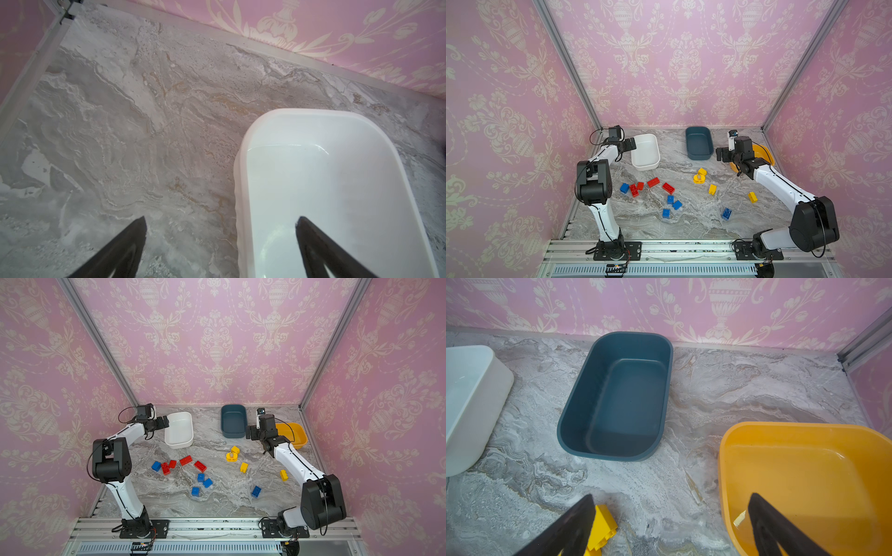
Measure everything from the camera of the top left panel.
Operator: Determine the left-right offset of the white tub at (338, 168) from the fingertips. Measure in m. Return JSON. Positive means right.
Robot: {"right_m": 0.155}
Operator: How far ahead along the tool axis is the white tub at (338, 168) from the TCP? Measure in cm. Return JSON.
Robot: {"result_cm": 10.2}
